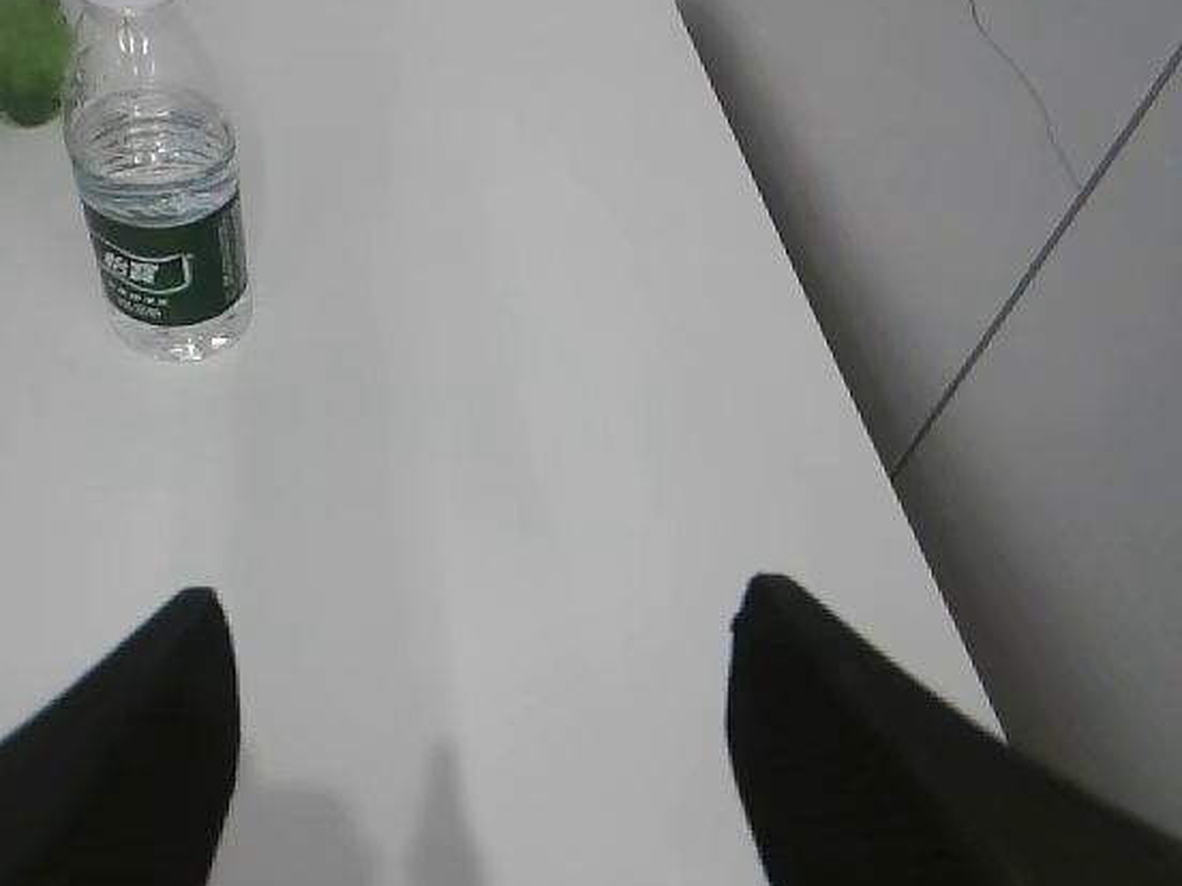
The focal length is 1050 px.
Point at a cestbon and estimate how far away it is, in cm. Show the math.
Position in the image: (159, 197)
Edges: (73, 178), (236, 145)
Size in the image = √((236 - 73)² + (178 - 145)²) = 166 px
Physical size ≈ 6.0 cm
Distance = focal length · physical size / size in the image = 1050 · 6.0 / 166 = 38.0 cm
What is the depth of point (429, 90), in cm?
57.7
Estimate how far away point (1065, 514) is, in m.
0.406
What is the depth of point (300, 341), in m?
0.462
